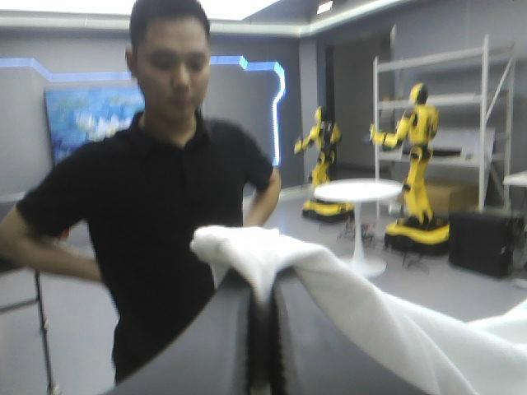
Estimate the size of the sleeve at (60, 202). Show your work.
Physical size ≈ 14.6 cm
Edge pixels: (35, 227), (93, 170)
Size in pixels = sqrt((93 - 35)^2 + (227 - 170)^2) = 81 px
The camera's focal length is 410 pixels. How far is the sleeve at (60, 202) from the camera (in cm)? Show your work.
Depth = focal length * physical size / size in pixels = 410 * 14.6 / 81 = 73.9 cm
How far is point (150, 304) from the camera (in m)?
0.839
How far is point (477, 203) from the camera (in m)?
3.810
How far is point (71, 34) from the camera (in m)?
3.844
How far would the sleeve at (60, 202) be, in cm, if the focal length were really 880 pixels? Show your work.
Depth = focal length * physical size / size in pixels = 880 * 14.6 / 81 = 158.6 cm
